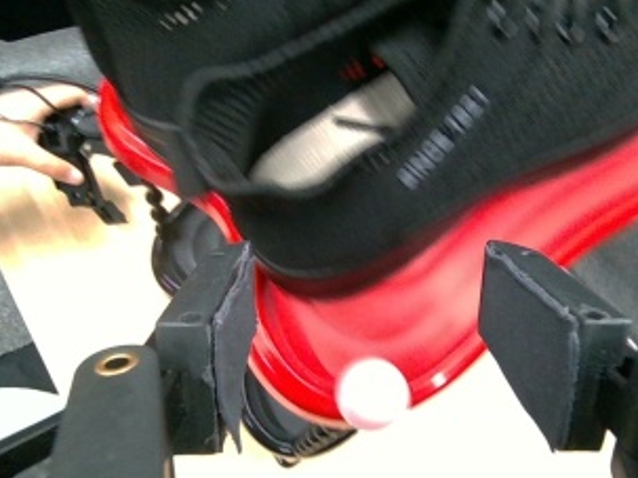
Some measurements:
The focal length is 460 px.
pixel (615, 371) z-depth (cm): 7
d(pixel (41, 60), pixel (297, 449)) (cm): 147
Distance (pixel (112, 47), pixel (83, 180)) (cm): 34
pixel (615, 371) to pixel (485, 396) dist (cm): 53
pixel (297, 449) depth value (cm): 40
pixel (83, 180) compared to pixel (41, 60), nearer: pixel (83, 180)
